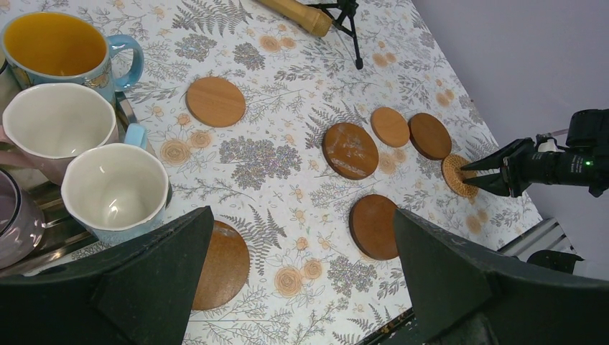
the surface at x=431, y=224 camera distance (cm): 12
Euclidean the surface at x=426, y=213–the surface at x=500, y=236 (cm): 19
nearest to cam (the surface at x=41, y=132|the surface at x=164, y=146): surface at x=41, y=132
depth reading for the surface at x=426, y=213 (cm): 57
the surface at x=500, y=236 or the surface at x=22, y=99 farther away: surface at x=500, y=236
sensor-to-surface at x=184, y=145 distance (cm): 44
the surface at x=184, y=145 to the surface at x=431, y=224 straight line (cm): 39
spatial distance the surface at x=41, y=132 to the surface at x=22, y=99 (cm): 4
